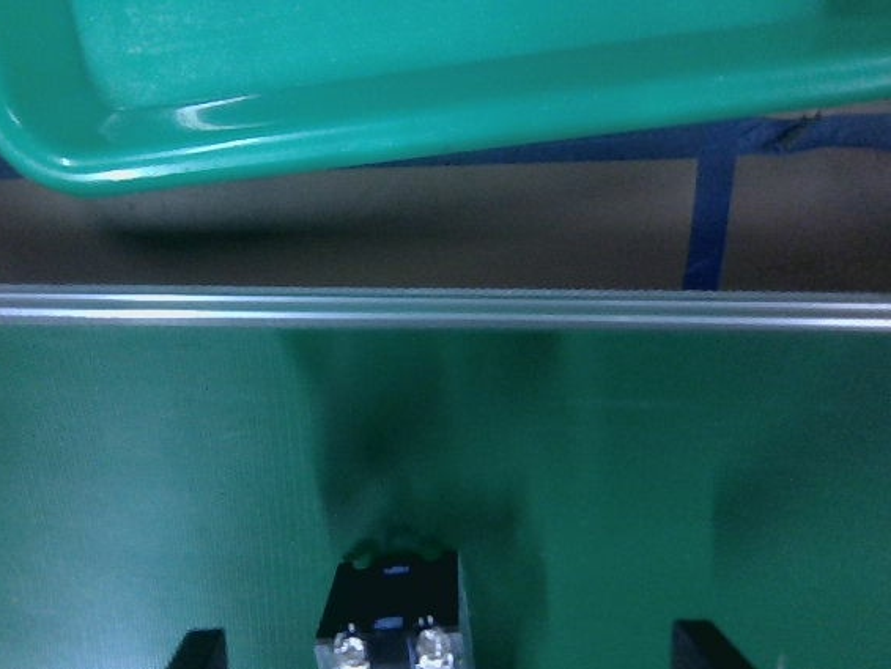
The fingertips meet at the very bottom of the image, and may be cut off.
The green tray at x=101, y=95 — how much sideways and how much up or down to line up, in centimeters?
Translate 9.1 centimeters left and 13.0 centimeters up.
Given the gripper's current pointing direction, how far ahead of the fingertips is the green tray at x=101, y=95, in centimeters?
About 5.5 centimeters.
